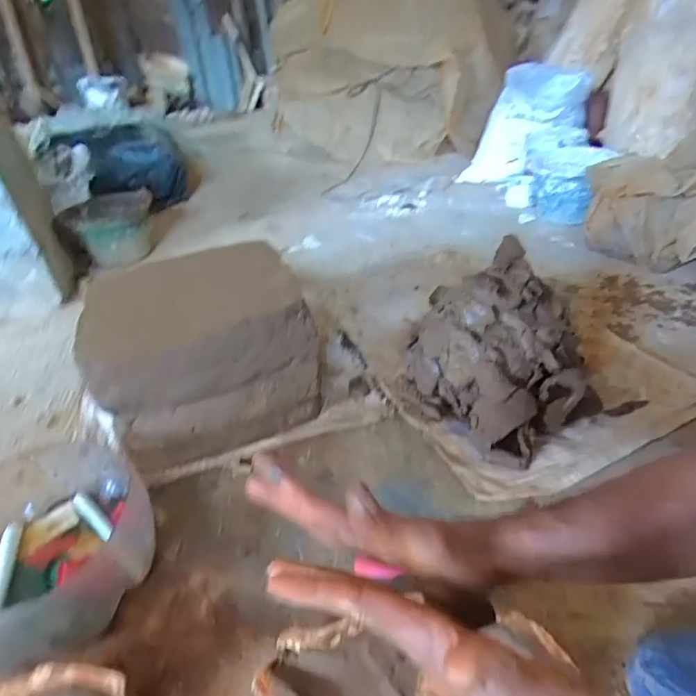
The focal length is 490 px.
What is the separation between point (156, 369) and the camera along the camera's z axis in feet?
2.048

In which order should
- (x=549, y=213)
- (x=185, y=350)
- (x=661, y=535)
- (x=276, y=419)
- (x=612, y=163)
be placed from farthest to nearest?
1. (x=549, y=213)
2. (x=612, y=163)
3. (x=276, y=419)
4. (x=185, y=350)
5. (x=661, y=535)

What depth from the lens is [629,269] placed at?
3.566 ft

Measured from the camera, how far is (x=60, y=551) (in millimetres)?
615

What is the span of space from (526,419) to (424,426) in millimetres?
157

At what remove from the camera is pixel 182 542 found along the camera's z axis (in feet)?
2.121

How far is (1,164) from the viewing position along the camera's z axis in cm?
123.9

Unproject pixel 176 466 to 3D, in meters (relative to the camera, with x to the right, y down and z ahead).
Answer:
(-0.256, 0.177, 0.732)

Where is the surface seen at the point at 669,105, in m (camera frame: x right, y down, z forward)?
(0.912, -0.687, 1.388)

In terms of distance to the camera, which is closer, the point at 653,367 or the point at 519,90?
the point at 653,367

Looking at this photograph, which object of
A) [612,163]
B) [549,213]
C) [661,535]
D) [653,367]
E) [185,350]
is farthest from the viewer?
[549,213]

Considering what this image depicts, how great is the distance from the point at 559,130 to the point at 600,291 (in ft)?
2.195

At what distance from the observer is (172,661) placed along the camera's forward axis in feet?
1.721

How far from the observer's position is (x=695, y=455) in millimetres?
350

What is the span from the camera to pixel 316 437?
765 millimetres

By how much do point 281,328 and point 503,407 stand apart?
1.083 ft

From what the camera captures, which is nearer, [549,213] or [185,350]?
[185,350]

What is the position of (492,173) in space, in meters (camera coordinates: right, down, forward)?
(0.497, -0.602, 1.686)

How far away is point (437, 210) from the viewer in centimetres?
153.8

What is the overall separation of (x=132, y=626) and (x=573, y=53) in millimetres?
1872

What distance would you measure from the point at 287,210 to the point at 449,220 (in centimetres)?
58.3

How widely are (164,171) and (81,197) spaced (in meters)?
0.425

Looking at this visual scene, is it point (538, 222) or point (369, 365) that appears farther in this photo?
point (538, 222)
